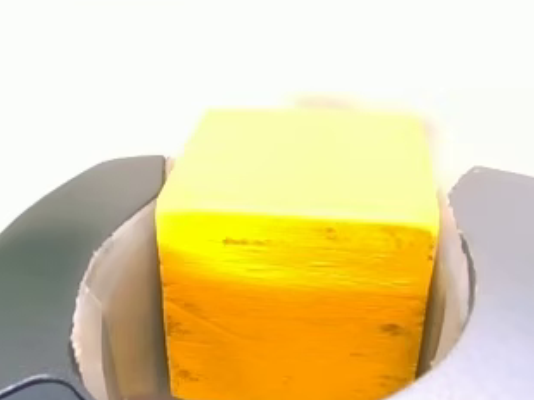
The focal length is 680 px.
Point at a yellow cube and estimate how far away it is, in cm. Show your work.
Location: (300, 216)
Opposite edges: (161, 262), (433, 262)
Size in the image = 433 - 161 = 272 px
Real size ≈ 3.8 cm
Distance from the camera = focal length * real size / size in the image = 680 * 3.8 / 272 = 9.5 cm
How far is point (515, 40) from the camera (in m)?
0.17
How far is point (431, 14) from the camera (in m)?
0.17
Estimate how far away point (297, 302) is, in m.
0.10
